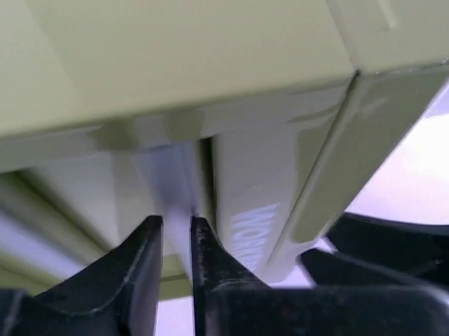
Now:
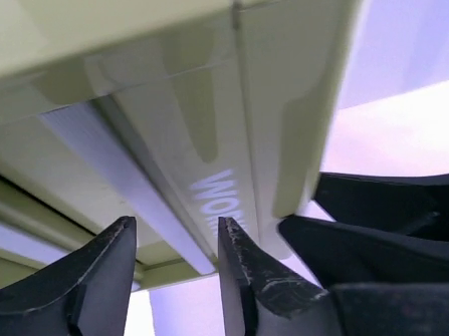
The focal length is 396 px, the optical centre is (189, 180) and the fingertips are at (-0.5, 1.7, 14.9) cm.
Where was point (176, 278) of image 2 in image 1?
[178, 293]
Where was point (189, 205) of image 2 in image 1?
[226, 231]
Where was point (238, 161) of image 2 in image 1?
[286, 199]
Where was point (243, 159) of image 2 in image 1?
[291, 197]
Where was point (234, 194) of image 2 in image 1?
[268, 224]
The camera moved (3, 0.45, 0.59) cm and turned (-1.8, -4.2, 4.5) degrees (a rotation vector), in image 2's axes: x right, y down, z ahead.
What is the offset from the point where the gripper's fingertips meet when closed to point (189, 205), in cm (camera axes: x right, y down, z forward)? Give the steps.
Same point in image 1: (226, 231)
Lens distortion: small
Without the rotation = (226, 231) rotated by (1.8, 4.2, -4.5) degrees = (259, 215)
Parallax in x = 259 - 189 = 70 px
Pixels from centre = 259 - 189 = 70 px
Depth = (focal length × move right - pixels from centre × move ahead) / parallax = (396 × 3 - 70 × 0.59) / 70 = (1188 - 41.3) / 70 = 1146.7 / 70 = 16.4 cm
Right of the camera = (x - centre x) × depth / focal length = (189 - 189) × 16.4 / 396 = 0.0 cm
Down from the camera = (y - centre y) × depth / focal length = (205 - 180) × 16.4 / 396 = 1.0 cm
From the fingertips = (right, down, depth) - fingertips = (0.0, 1.0, 16.4) - (-0.5, 1.7, 14.9) = (0.5, -0.7, 1.5) cm
Between the fingers? maybe
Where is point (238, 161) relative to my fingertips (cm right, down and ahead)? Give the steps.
Same point in image 1: (286, 199)
Lens distortion: small
Without the rotation = (286, 199) rotated by (1.8, 4.2, -4.5) degrees = (318, 178)
Parallax in x = 318 - 238 = 80 px
Pixels from centre = 318 - 189 = 129 px
Depth = (focal length × move right - pixels from centre × move ahead) / parallax = (396 × 3 - 129 × 0.59) / 80 = (1188 - 76.11) / 80 = 1111.89 / 80 = 13.9 cm
Right of the camera = (x - centre x) × depth / focal length = (238 - 189) × 13.9 / 396 = 1.7 cm
Down from the camera = (y - centre y) × depth / focal length = (161 - 180) × 13.9 / 396 = -0.7 cm
From the fingertips = (right, down, depth) - fingertips = (1.7, -0.7, 13.9) - (-0.5, 1.7, 14.9) = (2.2, -2.4, -1.0) cm
Between the fingers? no
